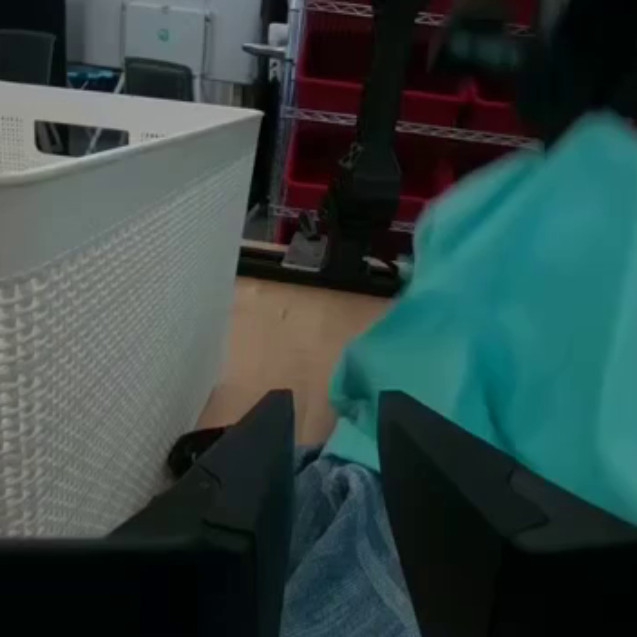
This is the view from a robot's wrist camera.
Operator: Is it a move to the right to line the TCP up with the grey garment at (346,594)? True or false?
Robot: True.
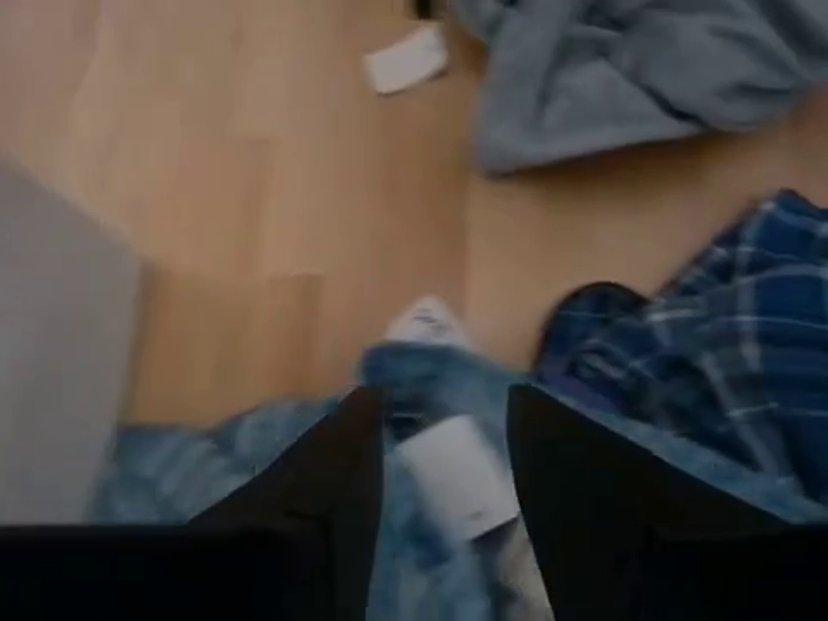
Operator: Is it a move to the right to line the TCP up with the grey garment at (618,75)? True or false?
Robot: True.
